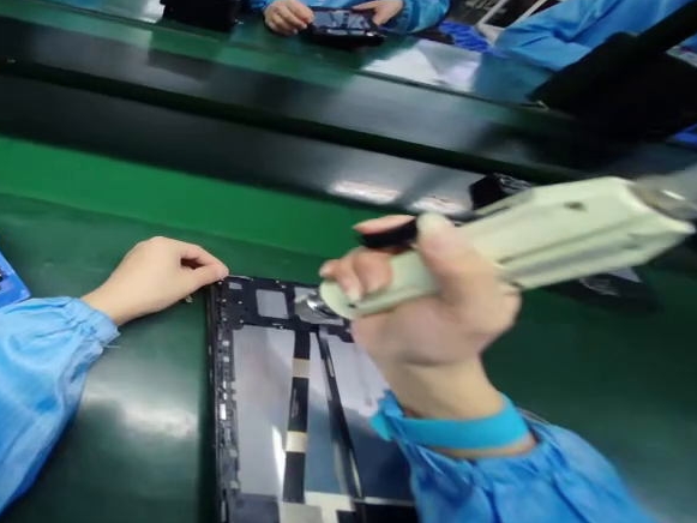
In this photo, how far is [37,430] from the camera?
0.586 ft

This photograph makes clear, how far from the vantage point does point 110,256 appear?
12.61 inches

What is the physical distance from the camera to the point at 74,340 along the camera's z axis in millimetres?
198

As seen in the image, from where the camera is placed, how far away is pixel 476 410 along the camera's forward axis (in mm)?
257

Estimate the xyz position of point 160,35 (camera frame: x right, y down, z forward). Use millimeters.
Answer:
(-335, -626, 658)

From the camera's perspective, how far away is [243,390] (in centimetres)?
29.9

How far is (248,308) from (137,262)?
115 millimetres

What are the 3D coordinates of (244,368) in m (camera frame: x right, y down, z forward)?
(-0.074, 0.111, 0.310)

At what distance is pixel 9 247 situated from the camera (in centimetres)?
26.1

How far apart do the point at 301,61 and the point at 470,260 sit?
90.3cm

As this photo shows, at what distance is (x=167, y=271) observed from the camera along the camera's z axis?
269mm

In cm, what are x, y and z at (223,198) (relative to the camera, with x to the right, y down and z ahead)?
(-13.8, -10.1, 46.7)

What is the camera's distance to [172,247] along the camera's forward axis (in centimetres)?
28.7

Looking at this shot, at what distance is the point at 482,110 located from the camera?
1.074 meters
